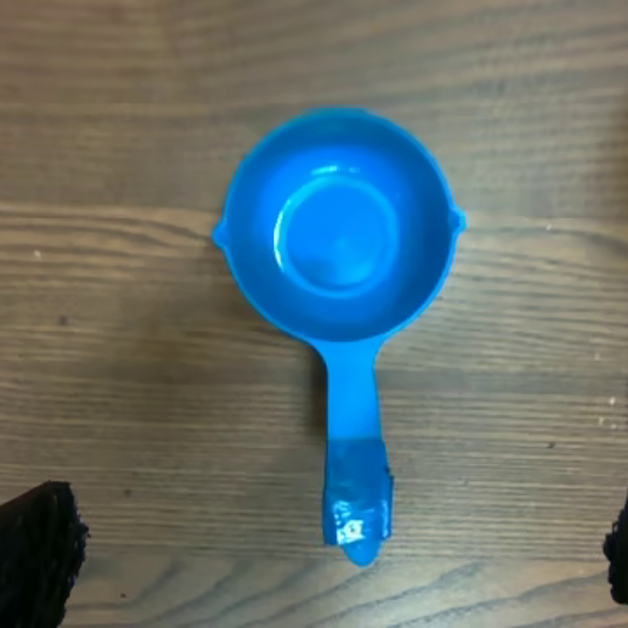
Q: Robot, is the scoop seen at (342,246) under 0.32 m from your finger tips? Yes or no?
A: Yes
